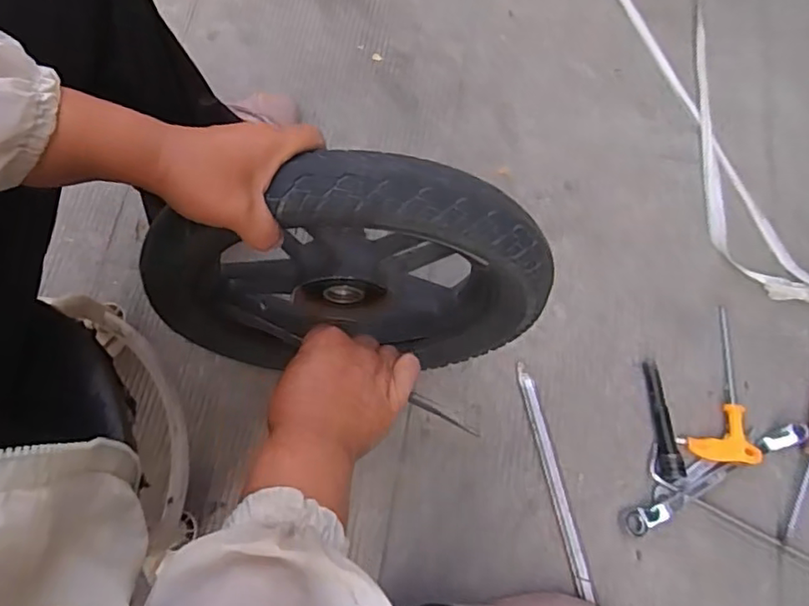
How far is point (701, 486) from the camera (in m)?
0.63
